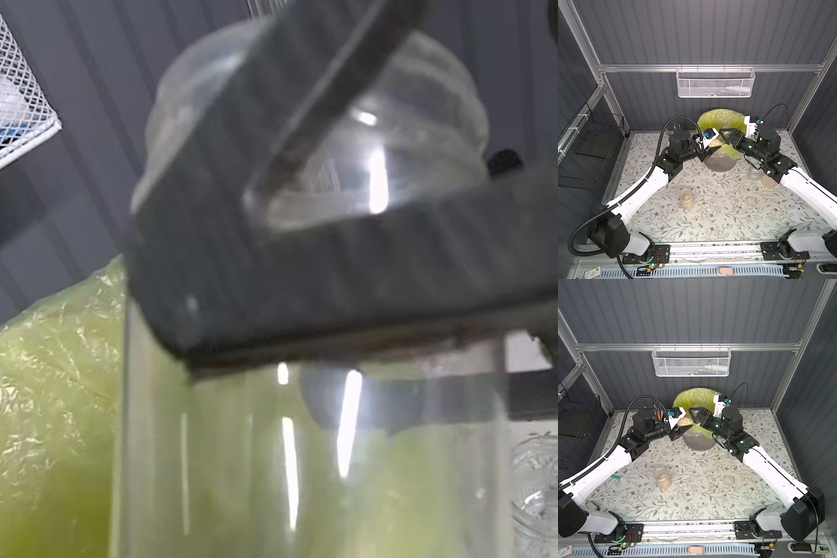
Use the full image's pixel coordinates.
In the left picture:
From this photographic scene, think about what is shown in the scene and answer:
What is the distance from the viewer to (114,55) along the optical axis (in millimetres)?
572

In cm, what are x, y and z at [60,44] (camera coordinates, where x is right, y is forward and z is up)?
(-18.7, 52.8, 18.5)

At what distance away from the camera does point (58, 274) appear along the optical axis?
0.535m

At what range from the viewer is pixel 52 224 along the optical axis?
1.735 ft

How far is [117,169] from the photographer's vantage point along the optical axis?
0.580 metres

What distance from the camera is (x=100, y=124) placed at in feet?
1.845

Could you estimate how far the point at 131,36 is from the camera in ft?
1.923

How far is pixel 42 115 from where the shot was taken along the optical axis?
1.253 feet

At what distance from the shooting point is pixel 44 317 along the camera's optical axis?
1.093 feet

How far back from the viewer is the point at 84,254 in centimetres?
55.6
